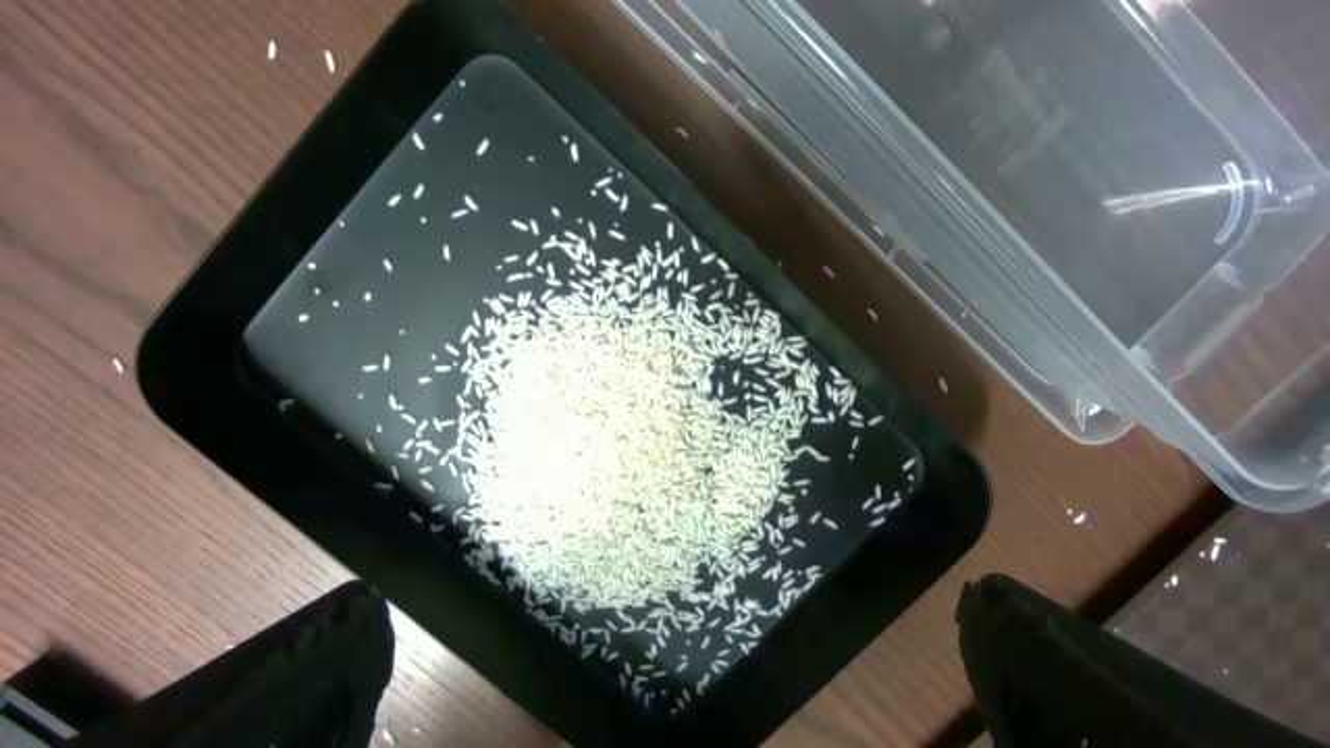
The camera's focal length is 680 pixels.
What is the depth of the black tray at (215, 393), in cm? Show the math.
Real size ≈ 27.8 cm
Edge pixels: (281, 165), (834, 672)
Size in pixels = √((834 - 281)² + (672 - 165)²) = 750 px
Depth = focal length · real size / size in pixels = 680 · 27.8 / 750 = 25.2 cm
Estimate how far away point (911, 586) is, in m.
0.265
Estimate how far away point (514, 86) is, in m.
0.253
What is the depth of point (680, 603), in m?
0.293
